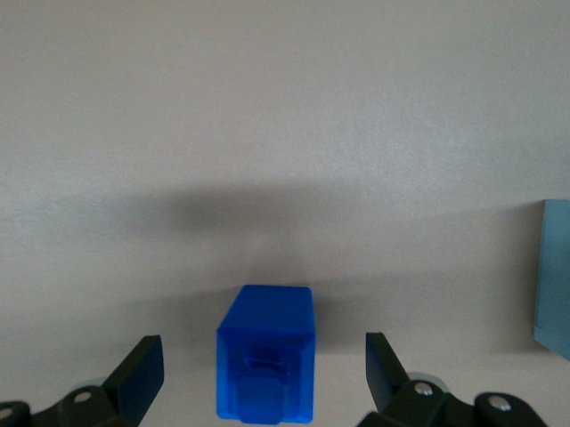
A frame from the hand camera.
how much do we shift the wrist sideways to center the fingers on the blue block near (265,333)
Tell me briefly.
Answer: Maybe 1 millimetre left.
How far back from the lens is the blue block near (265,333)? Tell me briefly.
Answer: The blue block near (265,333) sits about 157 millimetres away.
